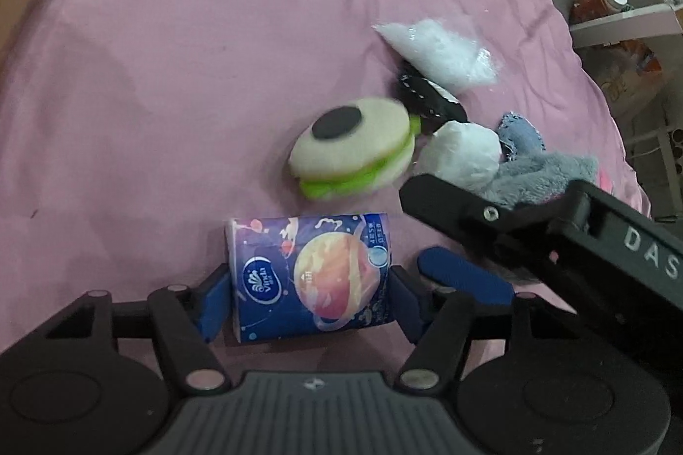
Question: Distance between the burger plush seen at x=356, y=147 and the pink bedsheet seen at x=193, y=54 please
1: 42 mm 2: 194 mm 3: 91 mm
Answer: 3

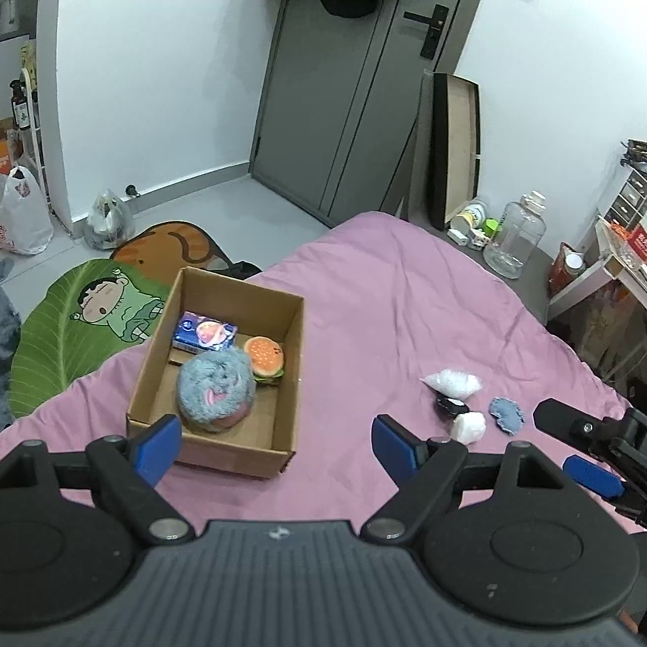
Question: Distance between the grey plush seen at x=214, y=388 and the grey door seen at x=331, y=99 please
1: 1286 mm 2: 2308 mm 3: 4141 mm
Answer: 1

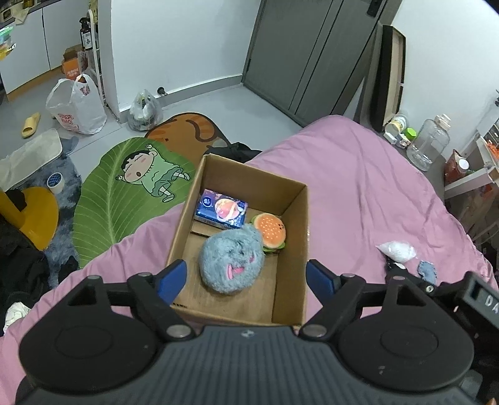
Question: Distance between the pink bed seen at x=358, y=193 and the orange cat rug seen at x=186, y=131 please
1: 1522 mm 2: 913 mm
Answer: 2

